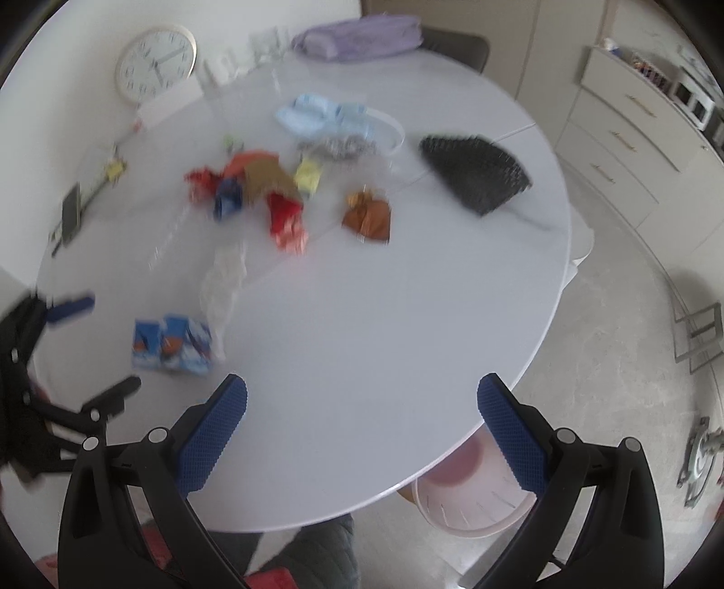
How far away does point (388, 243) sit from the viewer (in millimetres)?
273

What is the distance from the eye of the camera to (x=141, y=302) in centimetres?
26.8

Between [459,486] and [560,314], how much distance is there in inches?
33.84

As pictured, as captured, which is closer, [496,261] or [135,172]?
[496,261]

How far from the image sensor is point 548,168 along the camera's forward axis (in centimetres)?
31.9

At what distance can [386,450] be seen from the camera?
7.85 inches

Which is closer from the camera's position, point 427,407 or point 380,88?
point 427,407

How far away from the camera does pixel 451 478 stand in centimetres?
52.4

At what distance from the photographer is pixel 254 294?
0.261 meters

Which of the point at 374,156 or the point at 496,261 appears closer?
the point at 496,261

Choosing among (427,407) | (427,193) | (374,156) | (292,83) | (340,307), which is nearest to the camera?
(427,407)

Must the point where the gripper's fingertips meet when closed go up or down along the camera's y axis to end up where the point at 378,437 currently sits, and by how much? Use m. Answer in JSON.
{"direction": "down", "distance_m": 0.073}

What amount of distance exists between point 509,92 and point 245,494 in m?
2.209

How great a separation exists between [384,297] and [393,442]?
0.125 m

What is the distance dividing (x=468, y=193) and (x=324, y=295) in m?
0.189

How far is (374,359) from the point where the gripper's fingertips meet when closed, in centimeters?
10.2

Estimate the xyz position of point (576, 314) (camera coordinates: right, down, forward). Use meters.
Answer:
(0.955, 0.068, 0.965)

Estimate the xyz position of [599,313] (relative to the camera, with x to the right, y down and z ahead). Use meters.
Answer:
(1.122, 0.068, 0.955)

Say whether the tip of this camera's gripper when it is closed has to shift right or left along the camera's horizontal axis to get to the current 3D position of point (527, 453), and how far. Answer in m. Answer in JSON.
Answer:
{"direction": "right", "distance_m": 0.052}

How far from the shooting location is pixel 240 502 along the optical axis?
0.182m

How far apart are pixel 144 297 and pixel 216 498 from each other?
244mm

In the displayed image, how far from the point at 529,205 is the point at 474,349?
0.672ft

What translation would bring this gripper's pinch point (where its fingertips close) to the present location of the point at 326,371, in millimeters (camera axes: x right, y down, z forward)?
(-29, 24, 99)

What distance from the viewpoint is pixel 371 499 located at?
183 mm

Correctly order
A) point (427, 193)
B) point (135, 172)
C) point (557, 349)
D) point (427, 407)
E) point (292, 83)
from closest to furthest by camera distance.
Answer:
point (427, 407), point (427, 193), point (135, 172), point (292, 83), point (557, 349)

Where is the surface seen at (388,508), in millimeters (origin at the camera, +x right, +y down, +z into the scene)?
(95, 699, 744)

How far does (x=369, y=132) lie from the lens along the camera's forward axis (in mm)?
332
